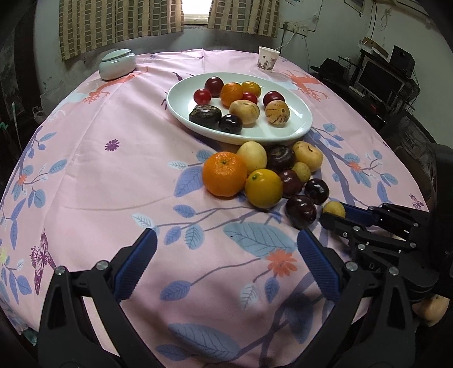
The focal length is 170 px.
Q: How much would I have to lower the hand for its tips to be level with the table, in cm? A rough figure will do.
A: 3
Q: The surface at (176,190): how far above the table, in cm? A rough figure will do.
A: 0
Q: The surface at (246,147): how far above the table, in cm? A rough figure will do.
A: 3
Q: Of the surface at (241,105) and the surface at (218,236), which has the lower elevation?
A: surface at (218,236)
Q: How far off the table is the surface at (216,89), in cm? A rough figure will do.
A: 2
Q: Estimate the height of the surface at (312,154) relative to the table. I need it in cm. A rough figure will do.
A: 2
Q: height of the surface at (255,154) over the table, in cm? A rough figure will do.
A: 3
